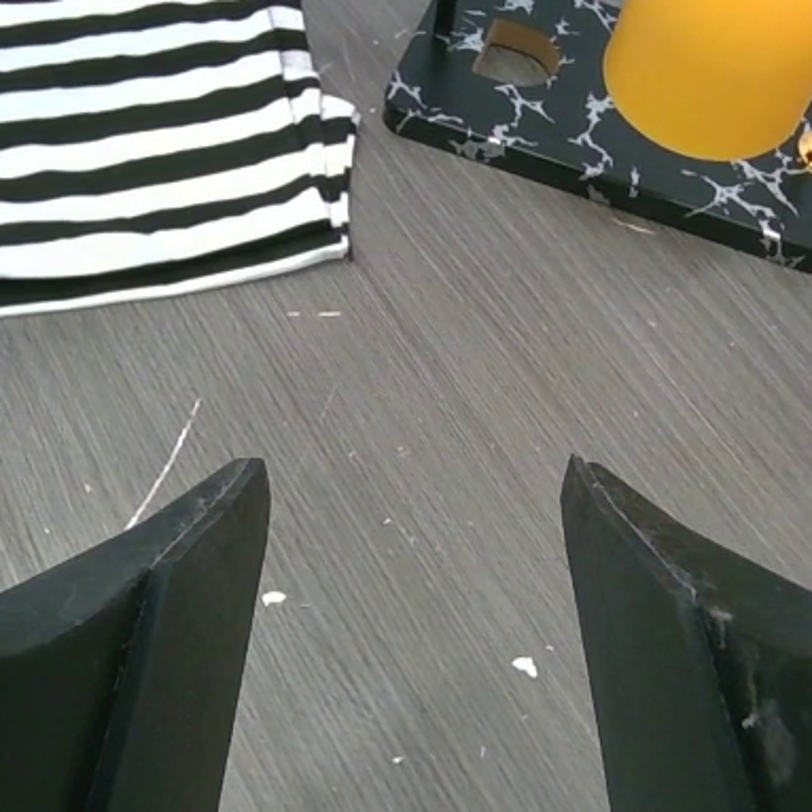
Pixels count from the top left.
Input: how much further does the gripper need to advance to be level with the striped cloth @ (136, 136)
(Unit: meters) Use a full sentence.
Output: The along-axis distance from the fingertips to the striped cloth @ (136, 136) works out to 0.291m.
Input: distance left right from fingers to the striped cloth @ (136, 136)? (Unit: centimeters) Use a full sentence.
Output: Laterally, the striped cloth @ (136, 136) lies away from the gripper tips by 14.8cm left.
